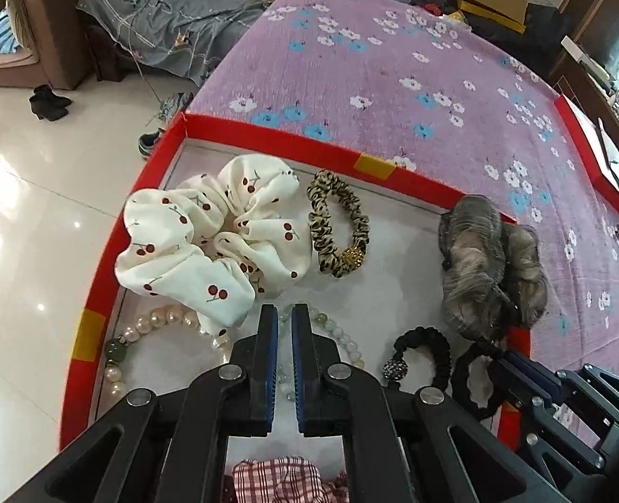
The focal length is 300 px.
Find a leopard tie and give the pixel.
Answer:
(336, 223)

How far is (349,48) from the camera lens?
0.283 m

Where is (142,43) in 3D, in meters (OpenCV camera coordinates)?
(-0.680, -0.866, 0.857)

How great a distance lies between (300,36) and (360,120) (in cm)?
14.2

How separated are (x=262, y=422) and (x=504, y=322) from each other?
0.156 metres

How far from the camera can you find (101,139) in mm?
1008

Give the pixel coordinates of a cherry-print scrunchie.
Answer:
[201,243]

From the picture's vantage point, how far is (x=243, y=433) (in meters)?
0.066

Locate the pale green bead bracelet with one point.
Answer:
[338, 334]

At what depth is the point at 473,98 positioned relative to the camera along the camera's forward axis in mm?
310

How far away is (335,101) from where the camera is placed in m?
0.239

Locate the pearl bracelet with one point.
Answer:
(158, 317)

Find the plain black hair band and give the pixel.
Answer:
[462, 375]

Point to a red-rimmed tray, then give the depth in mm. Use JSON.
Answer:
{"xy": [287, 142], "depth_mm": 173}

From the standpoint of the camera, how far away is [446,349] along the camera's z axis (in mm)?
164

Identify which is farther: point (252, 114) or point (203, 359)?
point (252, 114)

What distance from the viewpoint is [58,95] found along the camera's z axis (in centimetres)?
102.7

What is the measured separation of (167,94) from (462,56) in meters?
1.252

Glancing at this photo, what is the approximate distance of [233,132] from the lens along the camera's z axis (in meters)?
0.168

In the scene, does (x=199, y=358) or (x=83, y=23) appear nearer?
(x=199, y=358)

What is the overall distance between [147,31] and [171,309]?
1.276 metres

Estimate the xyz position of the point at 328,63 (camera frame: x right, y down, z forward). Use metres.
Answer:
(0.023, -0.192, 0.259)

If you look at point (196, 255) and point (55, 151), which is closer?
point (196, 255)
